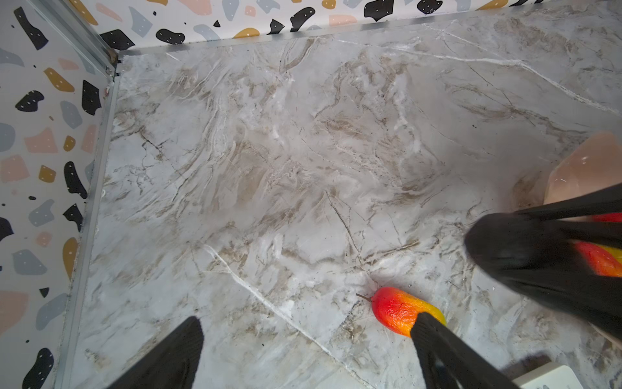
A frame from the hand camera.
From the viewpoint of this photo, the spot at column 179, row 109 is 36 cm away.
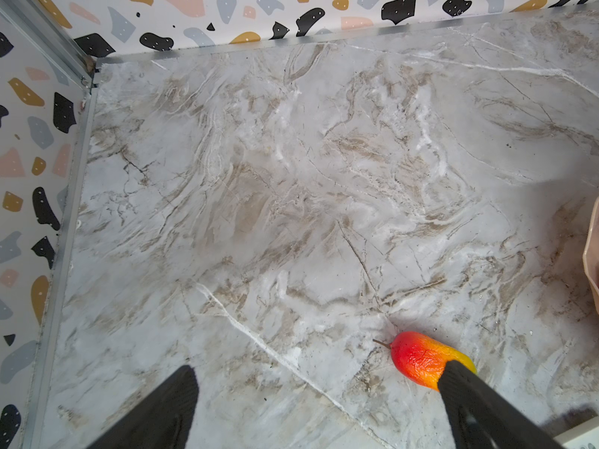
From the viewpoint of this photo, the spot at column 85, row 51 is 45 cm away.
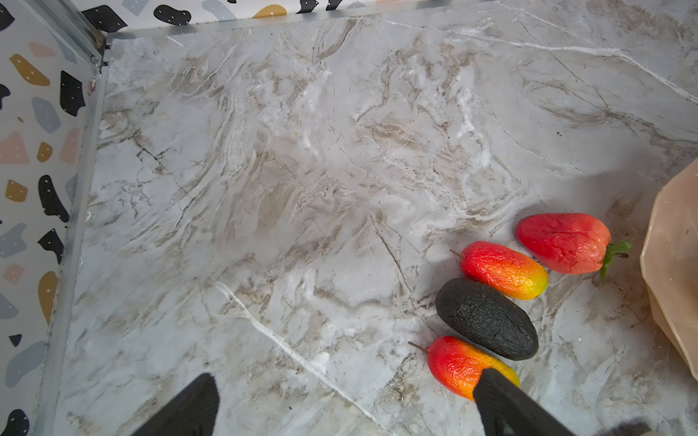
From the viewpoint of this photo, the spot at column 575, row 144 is 33 cm away.
